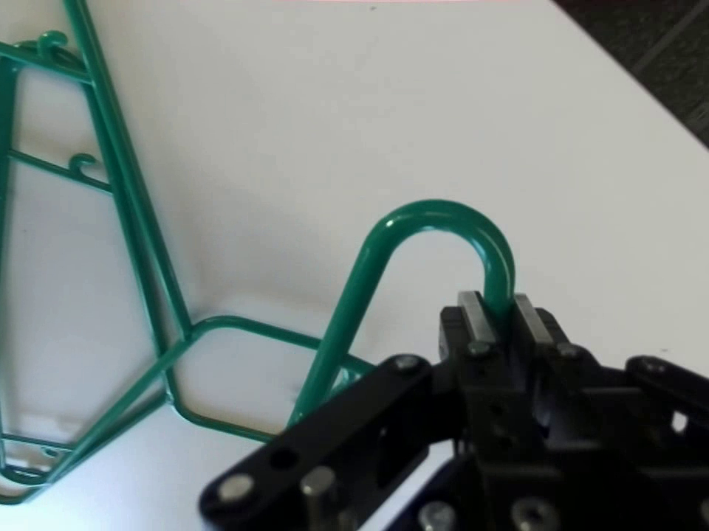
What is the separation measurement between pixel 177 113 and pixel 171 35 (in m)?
0.035

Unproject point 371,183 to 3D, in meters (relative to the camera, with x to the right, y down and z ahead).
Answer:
(0.009, -0.043, 0.280)

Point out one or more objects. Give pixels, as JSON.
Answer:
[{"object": "green hanger", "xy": [439, 215]}]

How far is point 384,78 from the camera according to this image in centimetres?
24.7

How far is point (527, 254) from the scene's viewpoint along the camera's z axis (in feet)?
0.994

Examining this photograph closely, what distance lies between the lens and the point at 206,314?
13.34 inches

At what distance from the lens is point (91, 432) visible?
39.9 centimetres

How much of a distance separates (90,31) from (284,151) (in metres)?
0.093

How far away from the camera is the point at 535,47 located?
0.236 m

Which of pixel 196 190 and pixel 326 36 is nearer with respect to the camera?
pixel 326 36

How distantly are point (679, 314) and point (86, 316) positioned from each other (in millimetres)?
367

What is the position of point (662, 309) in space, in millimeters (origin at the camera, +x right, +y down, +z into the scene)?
(194, 28, 324)

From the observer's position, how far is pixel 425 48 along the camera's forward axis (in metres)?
0.238

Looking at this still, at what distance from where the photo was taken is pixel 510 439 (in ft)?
0.294

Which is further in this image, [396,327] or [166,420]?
[166,420]

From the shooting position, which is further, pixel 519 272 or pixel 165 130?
pixel 519 272

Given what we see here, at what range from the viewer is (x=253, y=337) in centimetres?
34.9

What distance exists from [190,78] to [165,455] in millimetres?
297
